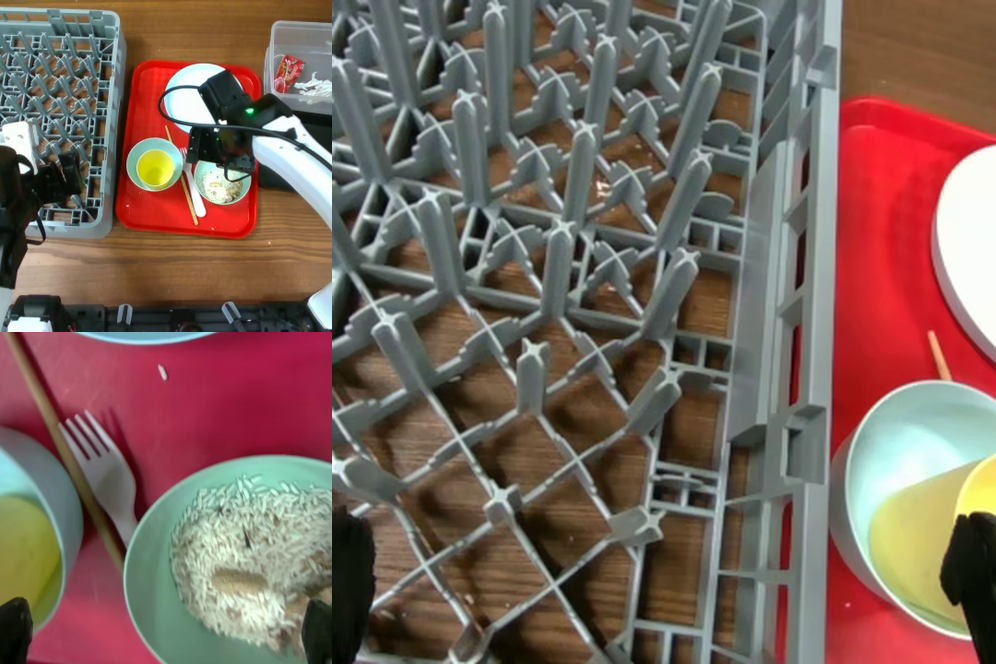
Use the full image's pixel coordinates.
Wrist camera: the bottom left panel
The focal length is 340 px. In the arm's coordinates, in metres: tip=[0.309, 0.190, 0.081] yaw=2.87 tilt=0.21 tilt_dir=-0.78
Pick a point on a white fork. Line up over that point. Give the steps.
White fork: pixel (109, 484)
Where the gripper would land: (197, 508)
Gap right in the picture ≈ -0.047 m
Gap up in the picture ≈ 0.010 m
Picture right, in the arm's axes = (cos(yaw), sin(yaw)) = (cos(2.87), sin(2.87)) = (-0.963, 0.268)
Picture up, in the arm's axes = (-sin(yaw), cos(yaw)) = (-0.268, -0.963)
Move = gap right × picture right + gap up × picture up = -0.047 × (-0.963, 0.268) + 0.010 × (-0.268, -0.963) = (0.043, -0.022) m
Target = tip + move = (0.309, 0.190) + (0.043, -0.022) = (0.352, 0.168) m
Length of the move = √(0.043² + (-0.022)²) = 0.048 m
Lined up to begin with (within 0.02 m)? 0.048 ≥ 0.02, so no
